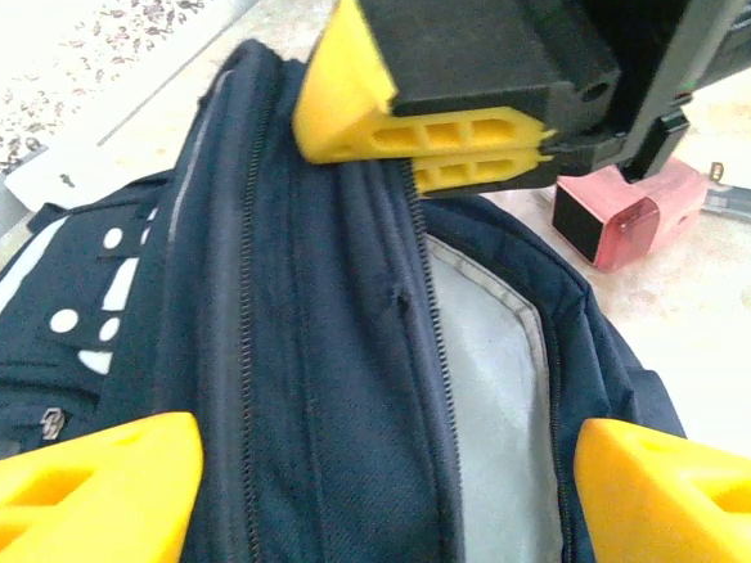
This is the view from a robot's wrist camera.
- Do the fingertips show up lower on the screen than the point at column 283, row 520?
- No
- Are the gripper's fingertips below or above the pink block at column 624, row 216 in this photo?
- Below
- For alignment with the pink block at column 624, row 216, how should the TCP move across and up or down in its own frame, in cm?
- Right 15.0 centimetres, down 4.4 centimetres
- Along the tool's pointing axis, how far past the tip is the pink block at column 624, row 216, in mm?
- 230 millimetres
